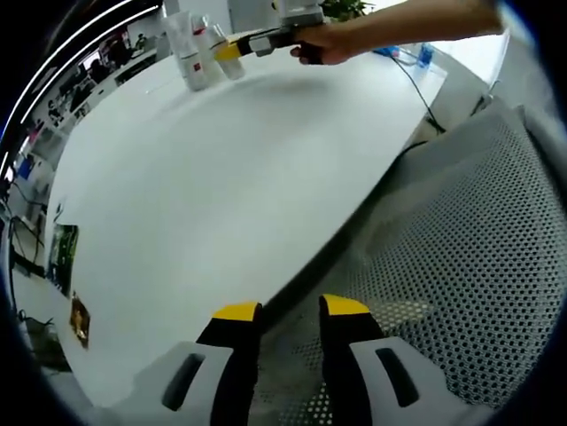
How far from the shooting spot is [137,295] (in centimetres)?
12.3

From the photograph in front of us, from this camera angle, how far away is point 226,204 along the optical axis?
0.17 metres

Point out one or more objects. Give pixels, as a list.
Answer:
- cable [416, 84]
- grey mesh chair [478, 231]

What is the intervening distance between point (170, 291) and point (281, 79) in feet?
1.22

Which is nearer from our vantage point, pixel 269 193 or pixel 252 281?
pixel 252 281

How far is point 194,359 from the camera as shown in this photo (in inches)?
1.92

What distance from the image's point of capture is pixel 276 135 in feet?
0.69

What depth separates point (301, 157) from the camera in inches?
7.59

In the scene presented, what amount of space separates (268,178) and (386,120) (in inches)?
8.31

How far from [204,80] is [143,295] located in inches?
14.63

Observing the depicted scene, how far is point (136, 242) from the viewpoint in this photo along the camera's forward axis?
14.7 cm

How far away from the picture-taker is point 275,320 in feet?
0.43

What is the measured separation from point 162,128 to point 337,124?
269 mm

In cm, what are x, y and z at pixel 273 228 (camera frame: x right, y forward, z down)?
(-1.1, 15.6, 1.3)

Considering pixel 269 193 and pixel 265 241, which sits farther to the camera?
pixel 269 193

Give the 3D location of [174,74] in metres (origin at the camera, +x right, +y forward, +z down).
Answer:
(-0.343, 0.379, -0.425)

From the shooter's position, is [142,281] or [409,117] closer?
[142,281]

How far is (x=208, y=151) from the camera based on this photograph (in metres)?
0.20
